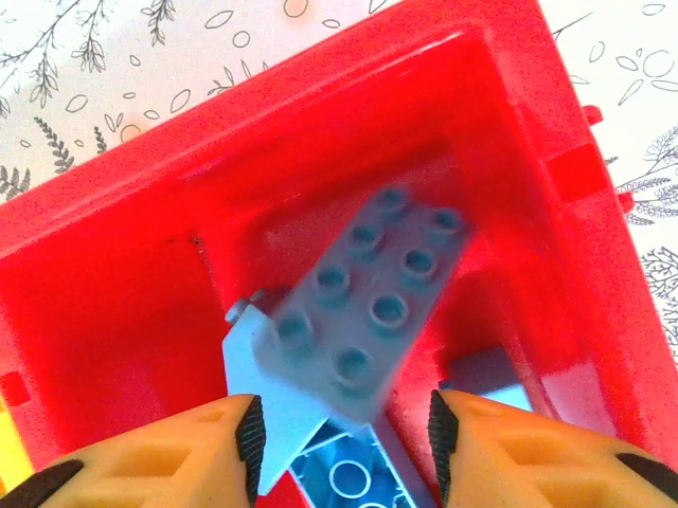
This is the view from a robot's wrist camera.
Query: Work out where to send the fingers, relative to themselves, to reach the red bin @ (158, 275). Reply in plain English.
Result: Roughly 5.8 centimeters to the left, 1.1 centimeters up and 4.5 centimeters forward.
